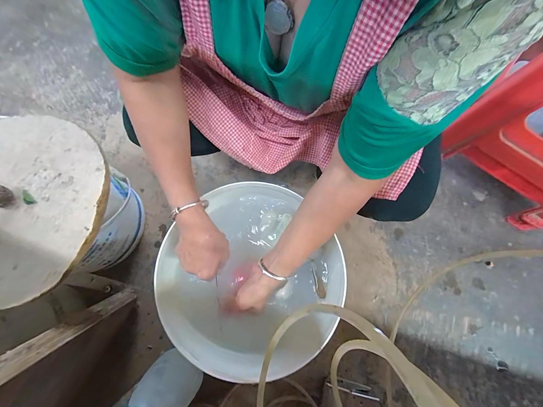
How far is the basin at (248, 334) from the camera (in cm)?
40.6
